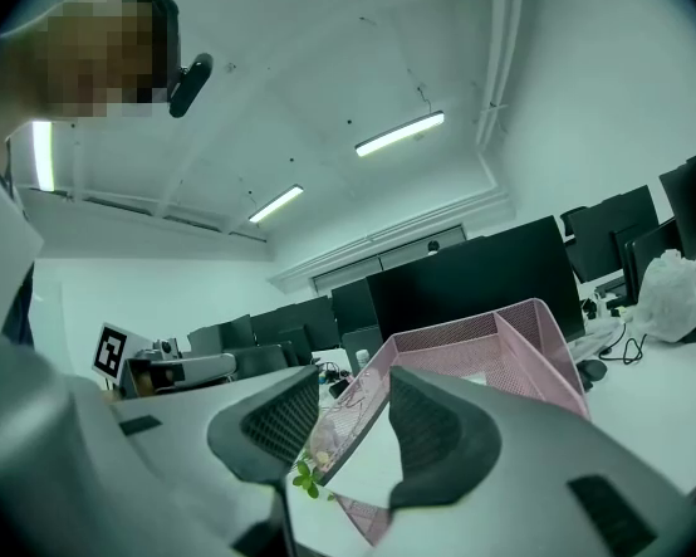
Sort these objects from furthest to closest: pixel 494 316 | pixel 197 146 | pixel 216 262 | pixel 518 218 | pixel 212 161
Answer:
pixel 216 262 > pixel 518 218 > pixel 212 161 > pixel 197 146 > pixel 494 316

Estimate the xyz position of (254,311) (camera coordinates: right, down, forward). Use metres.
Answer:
(-1.951, 0.690, 3.741)

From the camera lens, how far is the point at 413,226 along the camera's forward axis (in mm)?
3189

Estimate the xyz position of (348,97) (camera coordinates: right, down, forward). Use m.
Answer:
(-0.020, -2.230, 1.779)

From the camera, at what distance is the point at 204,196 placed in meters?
2.706

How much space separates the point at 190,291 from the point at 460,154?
5219mm

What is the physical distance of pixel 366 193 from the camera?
133.69 inches

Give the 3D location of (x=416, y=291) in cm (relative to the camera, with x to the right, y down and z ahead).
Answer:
(17.4, 3.3, 46.4)

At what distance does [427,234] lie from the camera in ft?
11.077

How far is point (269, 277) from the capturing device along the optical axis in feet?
14.093

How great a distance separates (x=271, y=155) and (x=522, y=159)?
3686mm

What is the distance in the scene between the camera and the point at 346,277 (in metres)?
4.175

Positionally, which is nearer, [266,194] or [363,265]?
[266,194]

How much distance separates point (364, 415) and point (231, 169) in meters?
3.368

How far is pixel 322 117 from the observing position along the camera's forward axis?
200.6cm

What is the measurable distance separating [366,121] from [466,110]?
5.355 feet

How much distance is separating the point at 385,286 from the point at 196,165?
125.93 inches

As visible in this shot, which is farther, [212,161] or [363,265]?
[363,265]

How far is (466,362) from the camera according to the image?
0.944ft

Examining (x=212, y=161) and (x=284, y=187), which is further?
(x=284, y=187)

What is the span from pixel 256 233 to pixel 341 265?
2.261 meters

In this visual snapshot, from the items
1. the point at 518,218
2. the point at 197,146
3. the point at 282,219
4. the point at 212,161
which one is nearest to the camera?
the point at 197,146

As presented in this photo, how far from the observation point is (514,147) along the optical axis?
1834 mm
